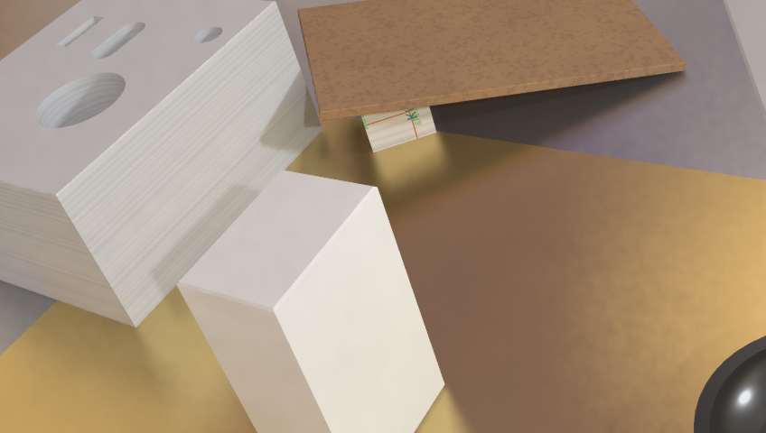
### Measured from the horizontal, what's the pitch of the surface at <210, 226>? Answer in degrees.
90

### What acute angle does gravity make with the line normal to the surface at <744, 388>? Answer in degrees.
46

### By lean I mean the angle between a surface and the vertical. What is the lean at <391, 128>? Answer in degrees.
0

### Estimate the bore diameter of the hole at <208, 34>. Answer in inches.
0.6

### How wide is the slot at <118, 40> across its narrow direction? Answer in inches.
0.6

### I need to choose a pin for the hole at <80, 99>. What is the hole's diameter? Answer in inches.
1.7

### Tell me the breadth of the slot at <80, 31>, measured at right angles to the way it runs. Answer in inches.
0.4

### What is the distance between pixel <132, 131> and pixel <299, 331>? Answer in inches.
6.8

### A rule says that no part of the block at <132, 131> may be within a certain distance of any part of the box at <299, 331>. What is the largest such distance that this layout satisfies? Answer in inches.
4.5

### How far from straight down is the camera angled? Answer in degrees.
52

